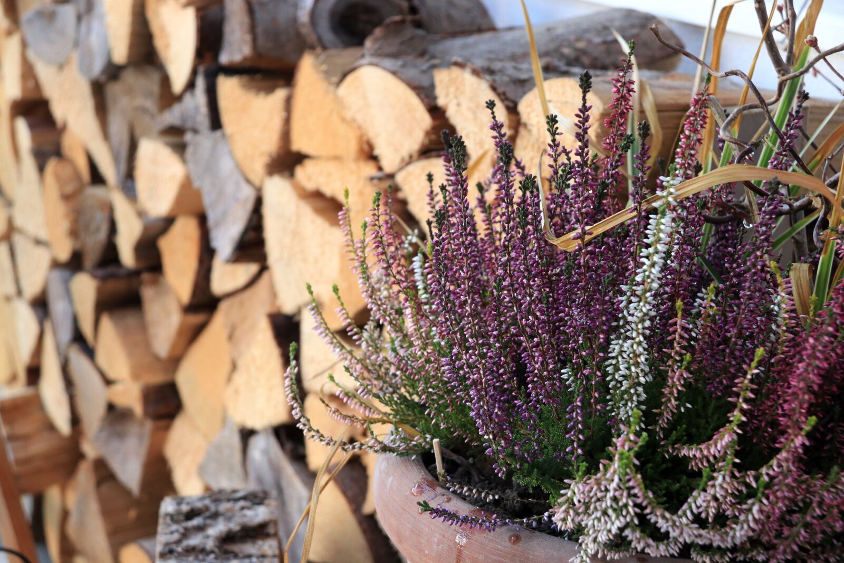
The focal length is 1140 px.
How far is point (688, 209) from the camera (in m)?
0.596
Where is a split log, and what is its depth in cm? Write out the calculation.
Location: (482, 52)
Endpoints: (345, 103), (674, 37)
Span in the image = √((674 - 345)² + (103 - 37)²) = 336 px
Real span ≈ 28.3 cm
Distance from the camera = focal length × real span / span in the image = 1140 × 28.3 / 336 = 96.0 cm
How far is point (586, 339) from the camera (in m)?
0.601
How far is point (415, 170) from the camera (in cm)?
91.2
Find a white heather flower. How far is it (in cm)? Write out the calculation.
Location: (641, 312)
Endpoints: (619, 419), (669, 179)
Span in the image = √((669 - 619)² + (419 - 179)²) = 245 px
Real span ≈ 12.3 cm
Distance from the camera = focal length × real span / span in the image = 1140 × 12.3 / 245 = 57.2 cm
